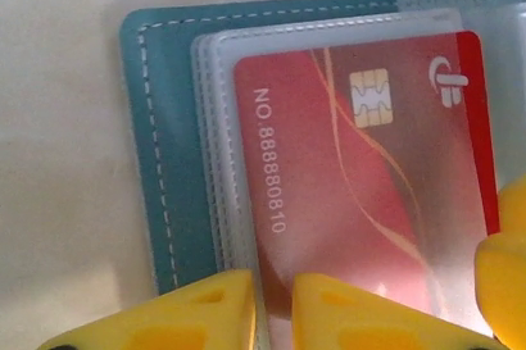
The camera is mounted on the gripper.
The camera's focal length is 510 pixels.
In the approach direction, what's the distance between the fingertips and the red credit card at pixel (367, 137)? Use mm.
17
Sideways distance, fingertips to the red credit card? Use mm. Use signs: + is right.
+18
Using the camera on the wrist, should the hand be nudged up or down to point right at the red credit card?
up
